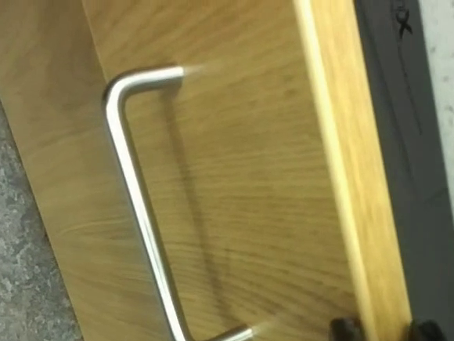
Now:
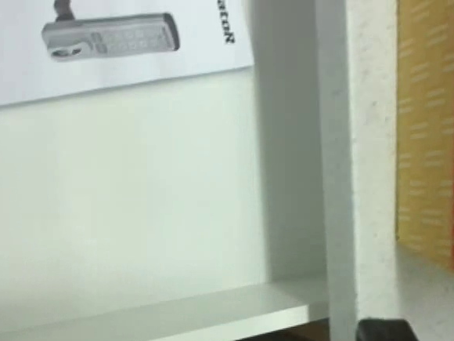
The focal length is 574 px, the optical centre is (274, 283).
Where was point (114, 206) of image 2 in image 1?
out of view
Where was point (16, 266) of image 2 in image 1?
out of view
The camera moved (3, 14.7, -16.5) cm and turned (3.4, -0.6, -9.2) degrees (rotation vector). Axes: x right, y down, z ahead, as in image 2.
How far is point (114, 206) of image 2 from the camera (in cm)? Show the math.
In image 1: out of view, so can't triangulate
Depth ~ 40.8 cm
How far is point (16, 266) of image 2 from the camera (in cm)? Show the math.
In image 1: out of view, so can't triangulate
Depth ~ 38.4 cm
